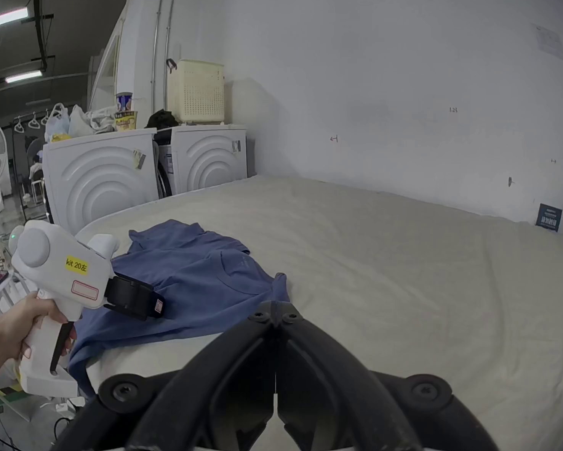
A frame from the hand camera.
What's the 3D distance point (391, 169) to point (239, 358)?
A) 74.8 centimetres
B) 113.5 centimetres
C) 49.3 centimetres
B
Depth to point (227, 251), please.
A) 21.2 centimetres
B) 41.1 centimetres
B
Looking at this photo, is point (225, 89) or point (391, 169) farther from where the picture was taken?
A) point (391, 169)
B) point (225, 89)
B
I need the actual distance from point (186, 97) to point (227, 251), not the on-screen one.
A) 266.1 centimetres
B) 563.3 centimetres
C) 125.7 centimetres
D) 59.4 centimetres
C
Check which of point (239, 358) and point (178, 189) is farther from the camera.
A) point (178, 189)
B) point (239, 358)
A
